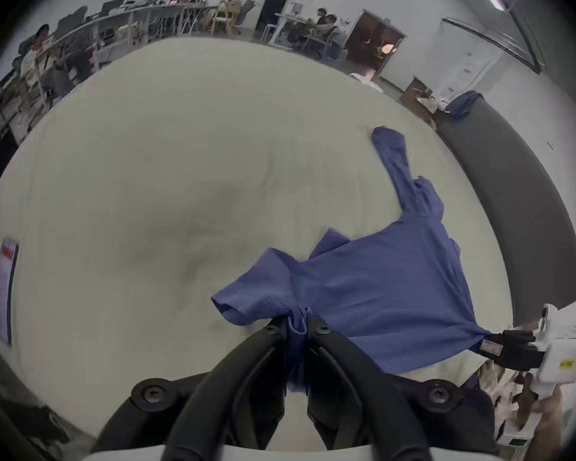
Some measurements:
From where this photo was taken, how far away is point (286, 172)?
a. 0.566 m
b. 0.286 m
=> b
From where this photo was taken, how far away is point (303, 198)?
a. 0.273 m
b. 0.527 m
=> a
From where this photo was taken, how far away is the shirt at (383, 288)?
a. 0.089 m
b. 0.186 m
=> b
From where this photo was taken, how far away is point (166, 297)?
a. 0.159 m
b. 0.086 m
=> a
